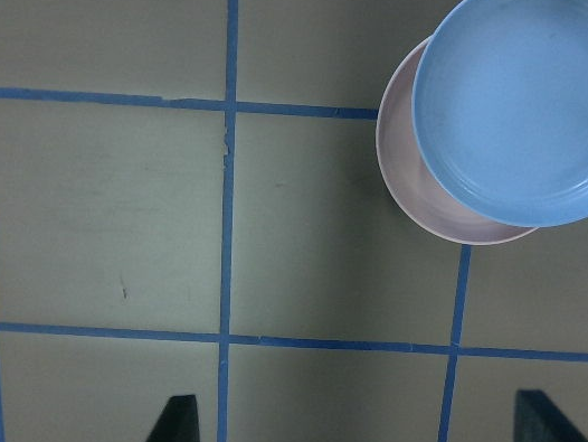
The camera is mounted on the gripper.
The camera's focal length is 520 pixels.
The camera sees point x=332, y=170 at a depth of 50.6 centimeters.
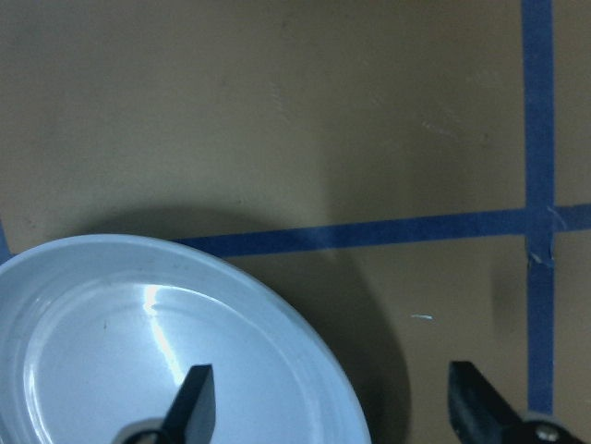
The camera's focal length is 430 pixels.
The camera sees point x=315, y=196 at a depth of 17.3 centimeters.
